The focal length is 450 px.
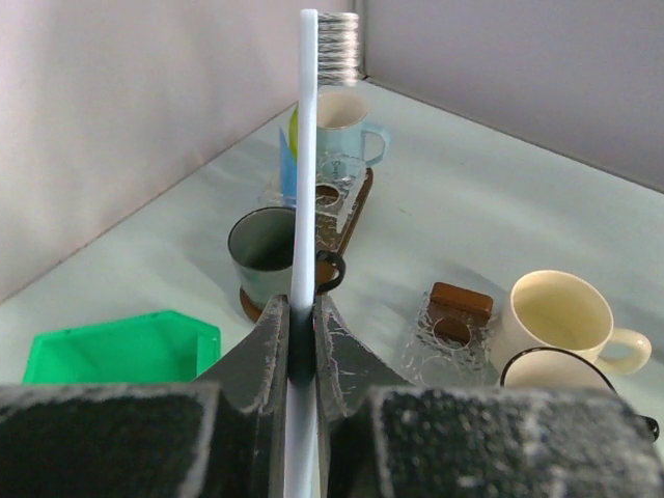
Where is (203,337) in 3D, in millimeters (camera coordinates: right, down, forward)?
(-137, 94, 468)

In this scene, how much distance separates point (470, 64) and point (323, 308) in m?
0.775

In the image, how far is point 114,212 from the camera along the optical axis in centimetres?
64.9

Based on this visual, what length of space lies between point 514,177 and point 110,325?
573mm

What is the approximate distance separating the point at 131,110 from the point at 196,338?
1.110 feet

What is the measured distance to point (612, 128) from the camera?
0.697m

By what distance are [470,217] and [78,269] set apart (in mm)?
544

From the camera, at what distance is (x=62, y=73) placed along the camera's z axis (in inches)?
20.03

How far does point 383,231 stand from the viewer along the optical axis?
24.13 inches

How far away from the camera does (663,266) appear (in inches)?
21.92

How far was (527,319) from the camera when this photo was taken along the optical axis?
489 mm

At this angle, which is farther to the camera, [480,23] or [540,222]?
[480,23]

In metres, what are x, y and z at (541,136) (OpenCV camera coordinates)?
(0.357, -0.193, 0.778)

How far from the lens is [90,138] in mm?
570

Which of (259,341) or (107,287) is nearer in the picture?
(259,341)

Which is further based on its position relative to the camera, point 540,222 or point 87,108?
point 540,222

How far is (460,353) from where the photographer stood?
0.472 m

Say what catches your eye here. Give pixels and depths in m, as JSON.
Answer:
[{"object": "toothbrush", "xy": [307, 156], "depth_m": 0.133}, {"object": "pale blue mug", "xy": [343, 119], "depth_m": 0.598}]
